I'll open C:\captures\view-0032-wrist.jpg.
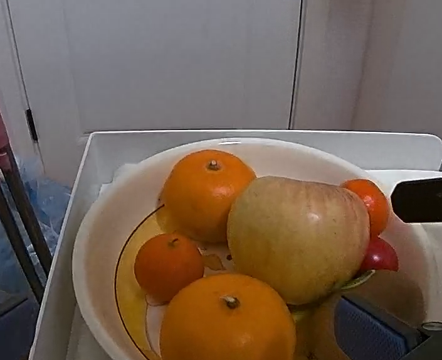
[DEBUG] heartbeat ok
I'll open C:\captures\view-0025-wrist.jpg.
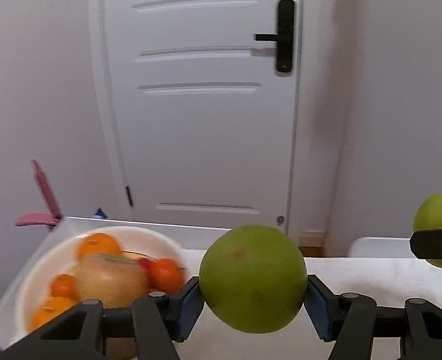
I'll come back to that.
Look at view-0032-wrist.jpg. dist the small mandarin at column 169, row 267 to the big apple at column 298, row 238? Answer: As the crow flies, the small mandarin at column 169, row 267 to the big apple at column 298, row 238 is 6.8 cm.
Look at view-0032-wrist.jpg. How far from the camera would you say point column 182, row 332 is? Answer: The estimated depth of point column 182, row 332 from the camera is 19.0 cm.
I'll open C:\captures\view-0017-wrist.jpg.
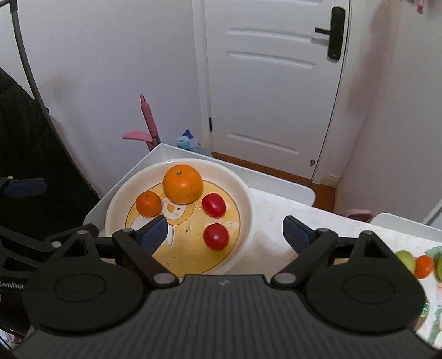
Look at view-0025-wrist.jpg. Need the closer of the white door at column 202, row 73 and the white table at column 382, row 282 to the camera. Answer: Of the white door at column 202, row 73 and the white table at column 382, row 282, the one in front from the camera's view is the white table.
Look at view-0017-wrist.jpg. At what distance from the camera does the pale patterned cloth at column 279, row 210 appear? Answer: From the lens, the pale patterned cloth at column 279, row 210 is about 29.4 cm away.
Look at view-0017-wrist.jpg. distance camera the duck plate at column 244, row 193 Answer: From the lens, the duck plate at column 244, row 193 is about 28.2 cm away.
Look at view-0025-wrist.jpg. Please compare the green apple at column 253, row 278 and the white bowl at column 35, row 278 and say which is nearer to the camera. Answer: Of the two, the green apple at column 253, row 278 and the white bowl at column 35, row 278, the one nearest the camera is the green apple.
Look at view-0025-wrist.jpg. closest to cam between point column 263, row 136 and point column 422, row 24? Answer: Of the two, point column 263, row 136 and point column 422, row 24, the one nearest the camera is point column 422, row 24.
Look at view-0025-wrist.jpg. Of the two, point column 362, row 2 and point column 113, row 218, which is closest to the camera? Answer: Between point column 113, row 218 and point column 362, row 2, the nearer to the camera turns out to be point column 362, row 2.
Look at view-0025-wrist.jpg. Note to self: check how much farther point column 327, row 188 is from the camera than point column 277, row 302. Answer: The camera's distance to point column 327, row 188 is greater than its distance to point column 277, row 302 by 116.9 cm.
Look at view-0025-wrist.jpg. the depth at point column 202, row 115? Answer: In camera coordinates, point column 202, row 115 has a depth of 121.2 cm.
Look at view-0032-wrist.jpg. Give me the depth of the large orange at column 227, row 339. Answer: Relative to the camera, the large orange at column 227, row 339 sits at a depth of 18.4 cm.
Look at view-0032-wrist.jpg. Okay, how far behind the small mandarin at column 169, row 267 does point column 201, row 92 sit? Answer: Depth-wise, point column 201, row 92 exceeds the small mandarin at column 169, row 267 by 105.3 cm.
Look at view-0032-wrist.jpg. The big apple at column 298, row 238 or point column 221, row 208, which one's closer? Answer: Between the big apple at column 298, row 238 and point column 221, row 208, the nearer to the camera turns out to be the big apple at column 298, row 238.
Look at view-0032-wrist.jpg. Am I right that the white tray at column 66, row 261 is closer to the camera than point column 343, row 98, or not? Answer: Yes.
